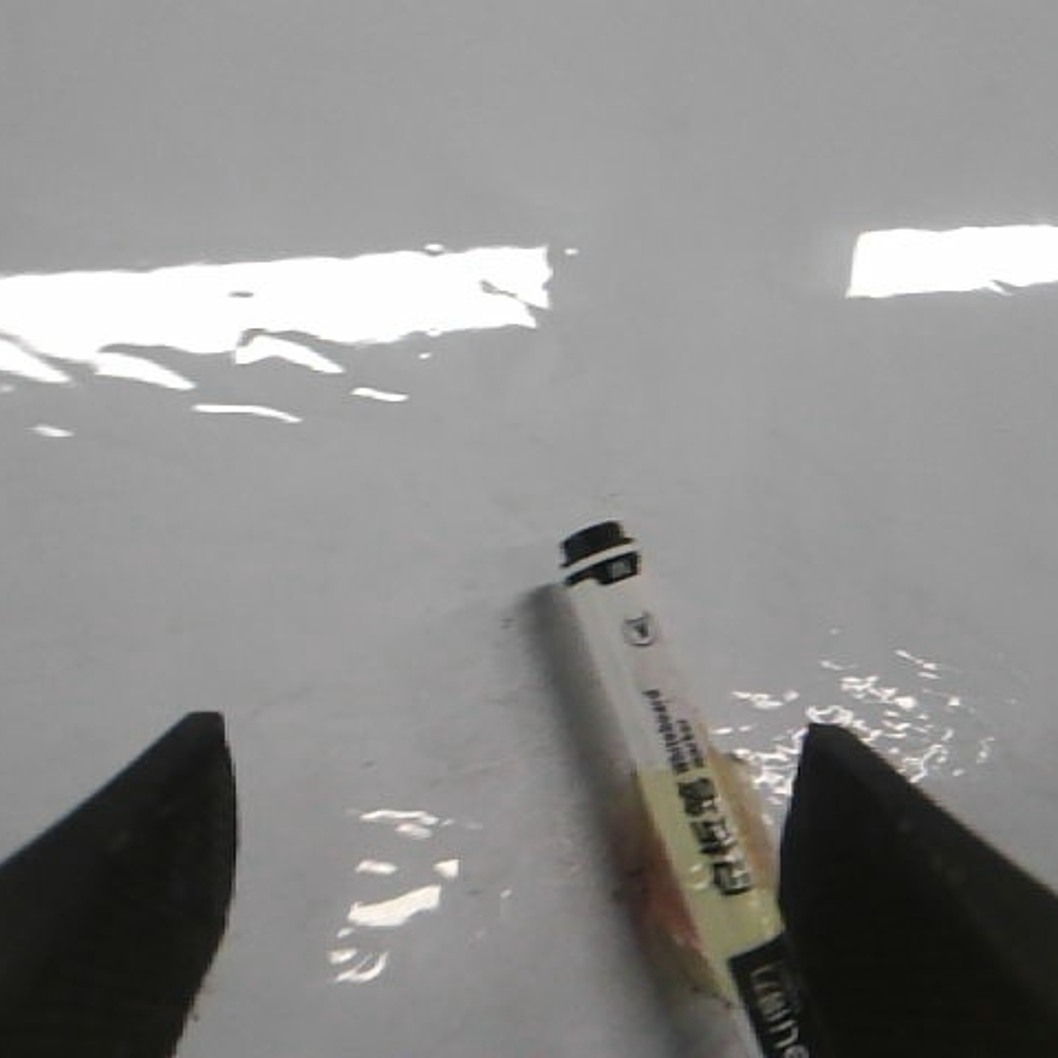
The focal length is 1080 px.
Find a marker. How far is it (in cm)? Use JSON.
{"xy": [702, 810], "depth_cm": 19.7}
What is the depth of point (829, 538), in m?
0.256
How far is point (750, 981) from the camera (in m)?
0.191
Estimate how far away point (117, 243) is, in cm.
20.7
